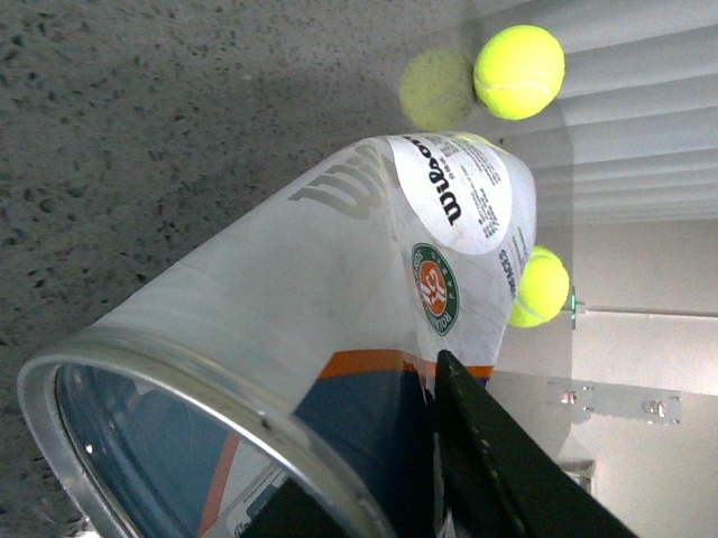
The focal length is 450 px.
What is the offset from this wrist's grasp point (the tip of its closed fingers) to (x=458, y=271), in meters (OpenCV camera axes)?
(0.024, -0.023, 0.044)

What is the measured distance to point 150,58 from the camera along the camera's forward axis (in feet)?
0.363

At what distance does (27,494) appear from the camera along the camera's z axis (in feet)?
0.278

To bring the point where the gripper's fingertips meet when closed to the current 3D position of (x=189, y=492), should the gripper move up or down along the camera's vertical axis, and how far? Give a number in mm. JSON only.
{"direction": "down", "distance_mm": 28}

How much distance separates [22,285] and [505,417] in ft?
0.307

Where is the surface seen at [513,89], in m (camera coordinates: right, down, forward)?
(0.115, -0.139, 0.330)

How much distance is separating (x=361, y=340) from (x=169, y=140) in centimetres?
7.6

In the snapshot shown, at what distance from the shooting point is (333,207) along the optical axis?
104mm

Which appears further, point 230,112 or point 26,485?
point 230,112

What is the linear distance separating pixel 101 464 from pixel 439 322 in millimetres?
87

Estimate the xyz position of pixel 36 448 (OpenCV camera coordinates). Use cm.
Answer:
(-6.3, 3.4, 8.7)

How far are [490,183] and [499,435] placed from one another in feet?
0.417

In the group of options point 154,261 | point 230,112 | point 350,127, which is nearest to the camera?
point 154,261

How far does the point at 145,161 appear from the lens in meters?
0.109

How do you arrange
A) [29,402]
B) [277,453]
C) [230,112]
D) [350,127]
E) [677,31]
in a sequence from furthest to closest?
[677,31] > [350,127] > [230,112] > [29,402] > [277,453]

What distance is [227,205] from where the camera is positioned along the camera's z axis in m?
0.132

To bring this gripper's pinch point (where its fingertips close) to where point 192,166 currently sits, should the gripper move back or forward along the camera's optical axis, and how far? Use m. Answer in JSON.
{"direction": "forward", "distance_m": 0.019}

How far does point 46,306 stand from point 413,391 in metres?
0.075

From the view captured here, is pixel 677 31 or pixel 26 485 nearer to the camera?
pixel 26 485

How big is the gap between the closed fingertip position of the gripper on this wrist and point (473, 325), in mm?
49

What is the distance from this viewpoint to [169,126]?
0.115 m

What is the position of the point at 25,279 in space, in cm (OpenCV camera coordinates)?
(-6.5, 0.1, 8.7)

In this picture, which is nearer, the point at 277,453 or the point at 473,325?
the point at 277,453

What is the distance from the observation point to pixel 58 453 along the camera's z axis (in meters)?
0.088

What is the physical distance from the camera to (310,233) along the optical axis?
92 mm

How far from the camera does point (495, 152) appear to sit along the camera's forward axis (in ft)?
0.637
